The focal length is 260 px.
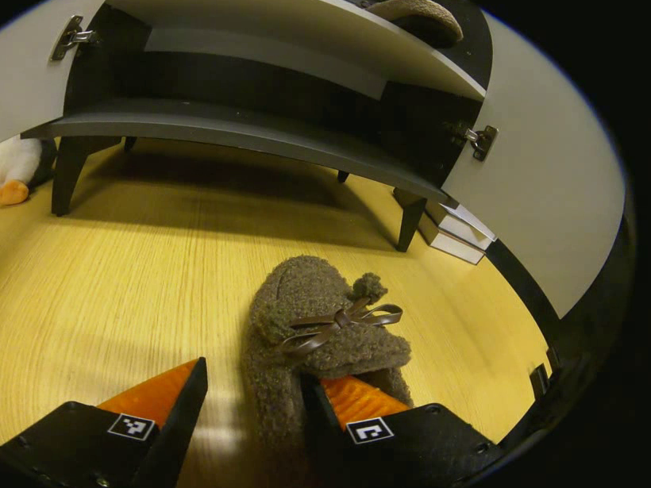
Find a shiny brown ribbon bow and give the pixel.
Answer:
[340,317]

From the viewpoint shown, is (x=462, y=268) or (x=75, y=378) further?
(x=462, y=268)

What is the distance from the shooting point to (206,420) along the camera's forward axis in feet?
0.31

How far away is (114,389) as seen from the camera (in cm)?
8.0

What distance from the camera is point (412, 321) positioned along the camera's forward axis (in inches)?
9.20

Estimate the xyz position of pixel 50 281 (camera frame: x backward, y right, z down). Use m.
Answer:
(-0.100, -0.196, 0.029)

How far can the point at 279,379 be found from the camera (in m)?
0.10

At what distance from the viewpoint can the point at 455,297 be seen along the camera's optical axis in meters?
0.30

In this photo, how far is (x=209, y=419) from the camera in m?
0.10

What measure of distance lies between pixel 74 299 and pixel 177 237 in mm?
111

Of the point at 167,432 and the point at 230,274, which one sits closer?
the point at 167,432

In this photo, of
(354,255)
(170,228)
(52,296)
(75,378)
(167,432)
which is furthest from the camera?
(354,255)

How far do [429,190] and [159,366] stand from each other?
288mm

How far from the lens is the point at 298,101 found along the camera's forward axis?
403mm

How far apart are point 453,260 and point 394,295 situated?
201 mm

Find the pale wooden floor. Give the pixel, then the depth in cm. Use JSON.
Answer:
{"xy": [93, 284], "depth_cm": 12.1}

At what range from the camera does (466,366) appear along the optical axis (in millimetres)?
215

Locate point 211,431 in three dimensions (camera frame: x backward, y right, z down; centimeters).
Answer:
(-9.1, -5.3, 11.5)

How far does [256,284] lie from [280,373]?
102mm

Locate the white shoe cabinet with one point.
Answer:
[267,125]
